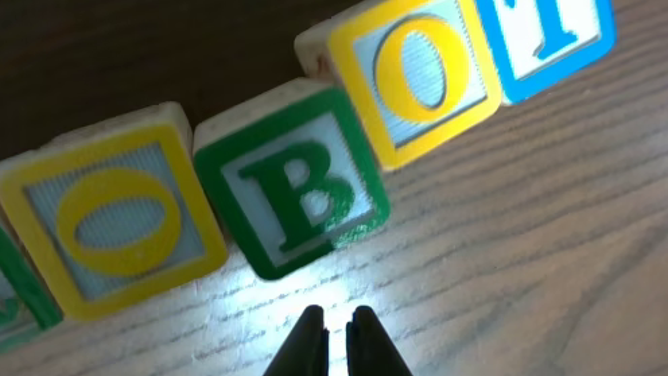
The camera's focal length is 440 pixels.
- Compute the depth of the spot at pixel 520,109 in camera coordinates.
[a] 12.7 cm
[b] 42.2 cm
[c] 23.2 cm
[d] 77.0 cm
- [a]
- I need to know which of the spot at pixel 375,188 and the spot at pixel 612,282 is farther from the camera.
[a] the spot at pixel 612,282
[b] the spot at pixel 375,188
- [a]
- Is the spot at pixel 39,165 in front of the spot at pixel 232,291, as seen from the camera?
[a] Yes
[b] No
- [a]
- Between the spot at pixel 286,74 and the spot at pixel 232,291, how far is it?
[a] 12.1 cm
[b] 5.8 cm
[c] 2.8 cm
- [b]
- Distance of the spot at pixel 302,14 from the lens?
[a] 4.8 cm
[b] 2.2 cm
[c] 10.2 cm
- [c]
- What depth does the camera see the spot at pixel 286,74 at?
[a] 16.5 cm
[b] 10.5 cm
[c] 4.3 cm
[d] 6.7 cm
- [b]
